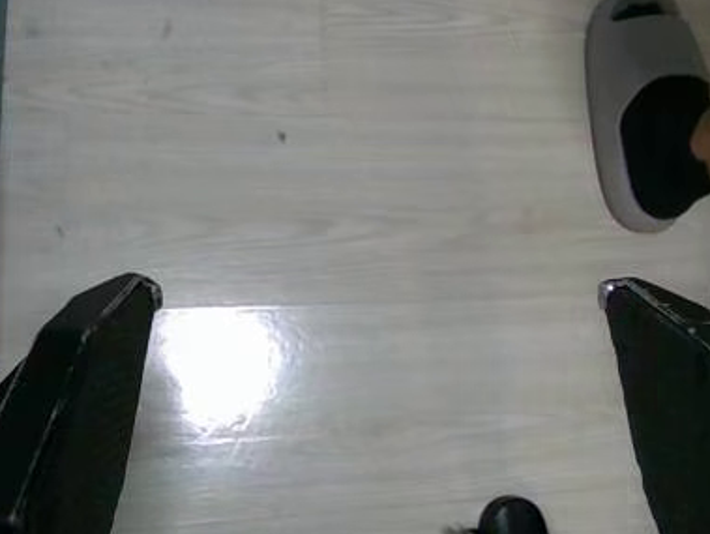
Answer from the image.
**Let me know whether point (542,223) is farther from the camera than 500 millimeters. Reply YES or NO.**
YES.

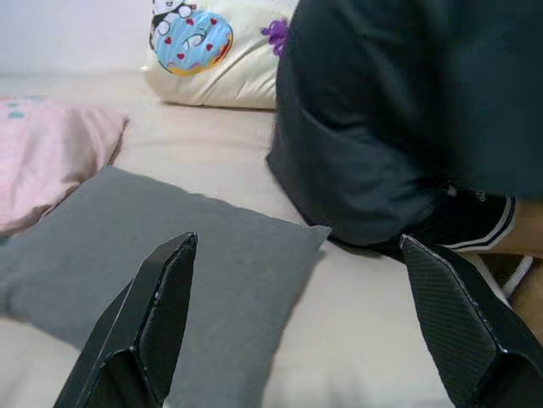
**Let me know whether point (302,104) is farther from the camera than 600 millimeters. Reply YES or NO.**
NO.

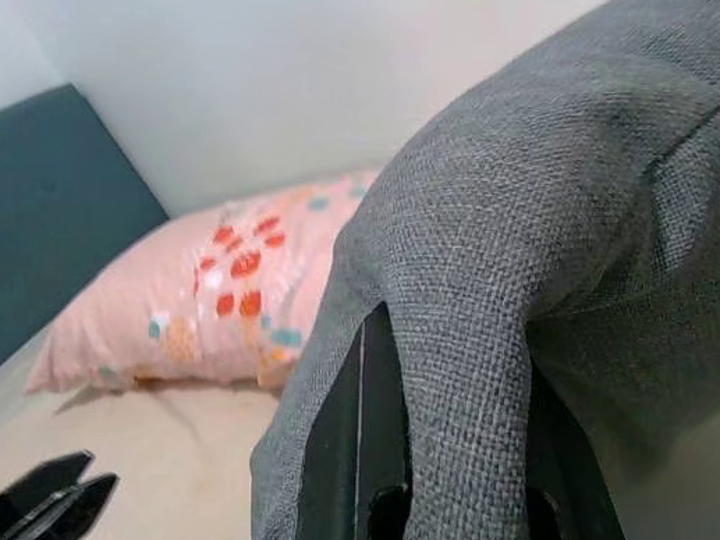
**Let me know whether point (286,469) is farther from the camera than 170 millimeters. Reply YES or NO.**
NO.

